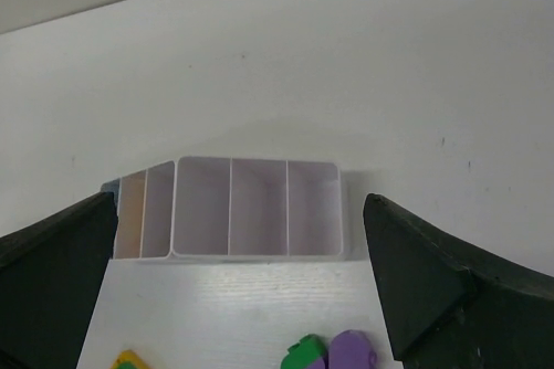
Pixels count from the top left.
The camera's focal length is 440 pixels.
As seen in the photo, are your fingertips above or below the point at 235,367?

Above.

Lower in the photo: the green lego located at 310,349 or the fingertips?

The green lego located at 310,349.

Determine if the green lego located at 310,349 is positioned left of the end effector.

No.

